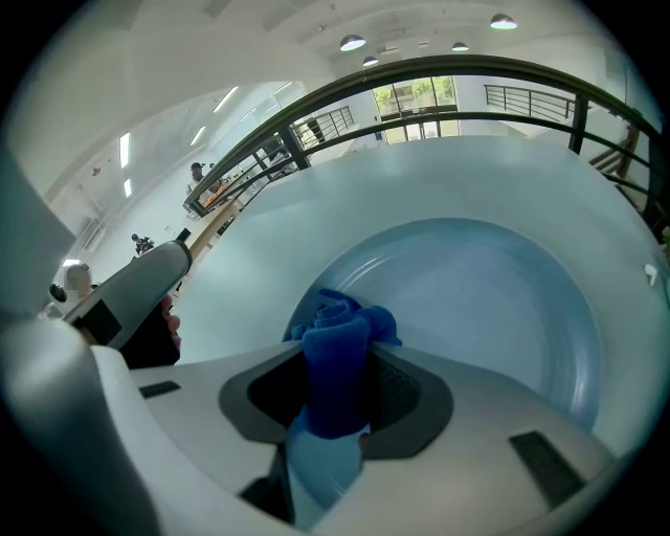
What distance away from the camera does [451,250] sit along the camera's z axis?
0.138 meters

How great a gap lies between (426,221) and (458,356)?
0.411 feet

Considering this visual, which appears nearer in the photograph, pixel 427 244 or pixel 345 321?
pixel 345 321

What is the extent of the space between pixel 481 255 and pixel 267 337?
0.827 ft

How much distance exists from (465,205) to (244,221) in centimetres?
57.3

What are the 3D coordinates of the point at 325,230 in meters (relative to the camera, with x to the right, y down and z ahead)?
(-0.017, -0.049, 0.258)

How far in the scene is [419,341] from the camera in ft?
0.373

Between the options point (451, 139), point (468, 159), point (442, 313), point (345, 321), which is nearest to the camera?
point (345, 321)

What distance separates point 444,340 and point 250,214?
0.591m

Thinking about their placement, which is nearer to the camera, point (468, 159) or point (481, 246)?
point (481, 246)

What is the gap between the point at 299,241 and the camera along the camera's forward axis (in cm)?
26.7

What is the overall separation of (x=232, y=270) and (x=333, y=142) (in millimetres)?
725

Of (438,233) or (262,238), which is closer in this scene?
(438,233)

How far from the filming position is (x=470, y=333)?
98 millimetres

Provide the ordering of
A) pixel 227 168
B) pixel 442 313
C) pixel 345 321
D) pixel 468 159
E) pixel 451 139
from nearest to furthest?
pixel 345 321, pixel 442 313, pixel 468 159, pixel 451 139, pixel 227 168

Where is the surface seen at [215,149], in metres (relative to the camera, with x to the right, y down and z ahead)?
(-4.636, -4.286, 4.387)

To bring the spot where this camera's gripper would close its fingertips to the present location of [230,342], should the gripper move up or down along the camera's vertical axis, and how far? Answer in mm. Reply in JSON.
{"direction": "down", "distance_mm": 67}

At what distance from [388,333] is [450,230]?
0.117 metres

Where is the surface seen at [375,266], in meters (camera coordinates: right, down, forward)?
(0.042, 0.006, 0.161)

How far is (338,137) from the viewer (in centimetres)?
63.1

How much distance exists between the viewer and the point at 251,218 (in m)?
0.457

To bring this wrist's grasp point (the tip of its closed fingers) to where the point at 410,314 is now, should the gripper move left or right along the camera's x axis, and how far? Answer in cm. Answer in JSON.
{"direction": "right", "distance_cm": 7.5}

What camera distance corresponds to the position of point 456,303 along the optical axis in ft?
0.383

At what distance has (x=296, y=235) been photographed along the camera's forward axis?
28.5 centimetres

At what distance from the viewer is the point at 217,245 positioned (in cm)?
45.9

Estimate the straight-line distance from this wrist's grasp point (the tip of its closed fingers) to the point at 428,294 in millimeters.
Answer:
100

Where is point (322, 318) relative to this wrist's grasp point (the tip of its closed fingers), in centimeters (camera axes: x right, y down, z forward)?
(-0.1, -1.6, -1.0)
